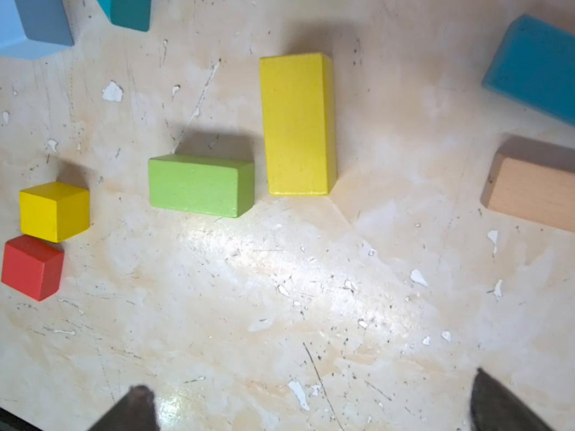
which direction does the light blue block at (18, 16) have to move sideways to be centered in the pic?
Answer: right
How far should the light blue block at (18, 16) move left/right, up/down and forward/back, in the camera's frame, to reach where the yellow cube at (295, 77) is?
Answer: right by 5.5 inches; down by 1.4 inches; back by 0.8 inches
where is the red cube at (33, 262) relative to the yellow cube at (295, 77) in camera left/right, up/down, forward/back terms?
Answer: left by 6.7 inches; down by 3.5 inches; forward by 2.8 inches
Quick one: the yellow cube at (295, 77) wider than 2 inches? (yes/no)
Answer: no
